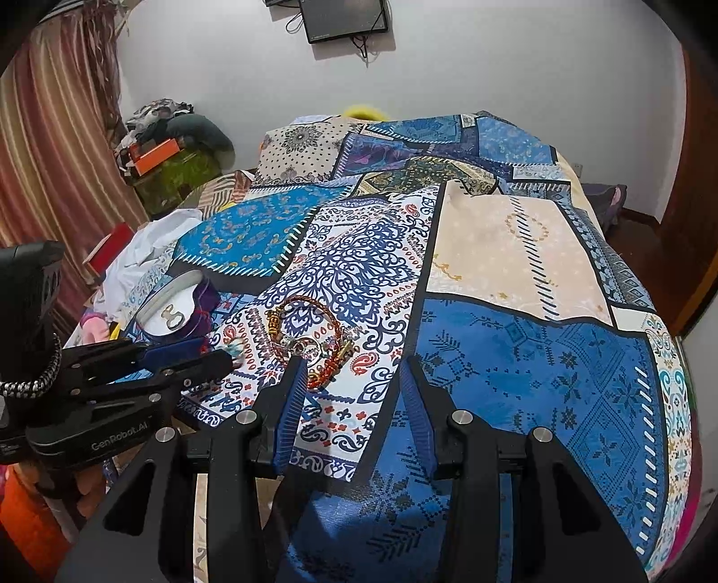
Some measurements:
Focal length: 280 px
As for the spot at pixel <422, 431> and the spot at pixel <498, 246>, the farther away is the spot at pixel <498, 246>.
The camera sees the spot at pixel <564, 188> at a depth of 38.0 centimeters.
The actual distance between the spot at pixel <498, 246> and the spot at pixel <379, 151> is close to 48.3 centimeters.
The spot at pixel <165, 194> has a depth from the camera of 133.0 centimeters.
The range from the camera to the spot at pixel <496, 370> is 13.5 centimeters.
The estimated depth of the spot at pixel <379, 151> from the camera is 60.7 centimeters.
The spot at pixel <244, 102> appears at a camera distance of 127.7 centimeters.
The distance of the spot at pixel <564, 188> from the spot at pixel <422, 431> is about 54.9 centimeters.
